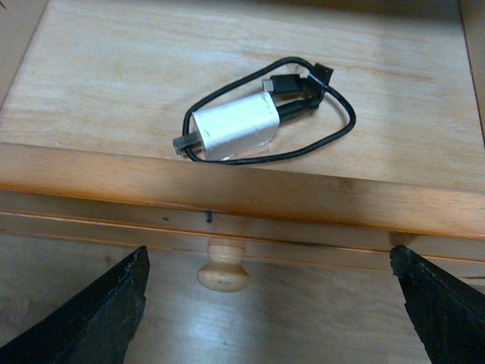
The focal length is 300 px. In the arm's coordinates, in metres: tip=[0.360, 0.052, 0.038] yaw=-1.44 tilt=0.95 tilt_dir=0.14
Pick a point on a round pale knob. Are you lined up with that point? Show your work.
Round pale knob: pixel (224, 275)
Spot straight below the gripper: (266, 253)
Gap right in the picture ≈ -0.016 m
Gap up in the picture ≈ -0.003 m
Picture right, in the arm's axes = (cos(yaw), sin(yaw)) = (cos(-1.44), sin(-1.44)) = (0.130, -0.991)
Picture up, in the arm's axes = (-sin(yaw), cos(yaw)) = (0.991, 0.130)
Move = gap right × picture right + gap up × picture up = -0.016 × (0.130, -0.991) + (-0.003) × (0.991, 0.130) = (-0.005, 0.015) m
Target = tip + move = (0.360, 0.052) + (-0.005, 0.015) = (0.355, 0.067) m
Length of the move = √((-0.005)² + 0.015²) = 0.016 m
Lined up (within 0.02 m)? 0.016 < 0.02, so yes
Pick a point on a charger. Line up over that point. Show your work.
Charger: pixel (231, 131)
Spot straight below the gripper: (266, 253)
Gap right in the picture ≈ -0.015 m
Gap up in the picture ≈ 0.075 m
Picture right, in the arm's axes = (cos(yaw), sin(yaw)) = (cos(-1.44), sin(-1.44)) = (0.130, -0.991)
Picture up, in the arm's axes = (-sin(yaw), cos(yaw)) = (0.991, 0.130)
Move = gap right × picture right + gap up × picture up = -0.015 × (0.130, -0.991) + 0.075 × (0.991, 0.130) = (0.072, 0.025) m
Target = tip + move = (0.360, 0.052) + (0.072, 0.025) = (0.432, 0.077) m
Length of the move = √(0.072² + 0.025²) = 0.076 m
Lined up before moving (within 0.02 m)? 0.076 ≥ 0.02, so no
